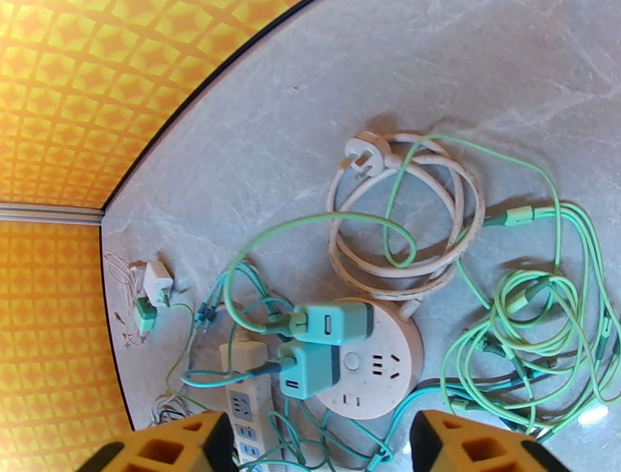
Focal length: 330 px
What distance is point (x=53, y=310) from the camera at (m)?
Roughly 0.560 metres.
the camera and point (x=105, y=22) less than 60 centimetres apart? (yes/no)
Yes
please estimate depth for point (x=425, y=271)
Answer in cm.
22.5 centimetres from the camera.
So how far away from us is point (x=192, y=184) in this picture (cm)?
Estimated at 42.5 centimetres.
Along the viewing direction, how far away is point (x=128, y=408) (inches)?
About 24.4 inches.
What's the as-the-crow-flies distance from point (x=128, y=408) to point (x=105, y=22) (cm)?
Estimated: 79.2 centimetres.
